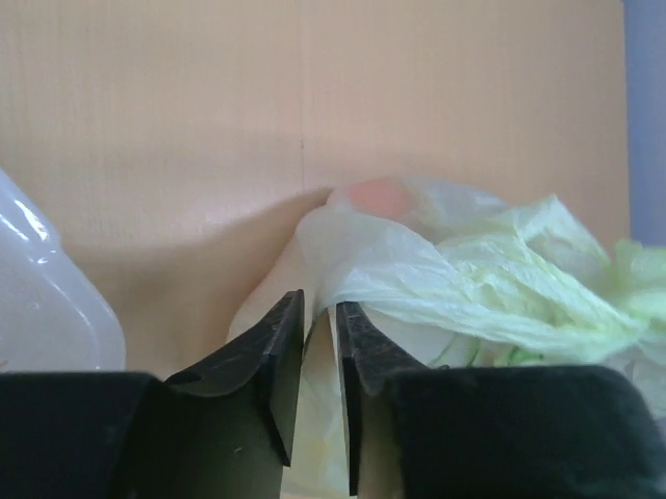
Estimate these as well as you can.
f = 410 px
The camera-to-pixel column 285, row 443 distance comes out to 9.8 centimetres.
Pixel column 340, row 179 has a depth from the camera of 34.6 centimetres.
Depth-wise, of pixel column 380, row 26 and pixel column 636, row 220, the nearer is pixel column 380, row 26.
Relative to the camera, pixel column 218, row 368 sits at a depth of 8.0 centimetres.
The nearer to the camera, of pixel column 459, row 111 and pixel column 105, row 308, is pixel column 105, row 308.
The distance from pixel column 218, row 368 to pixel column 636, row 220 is 76.5 centimetres.
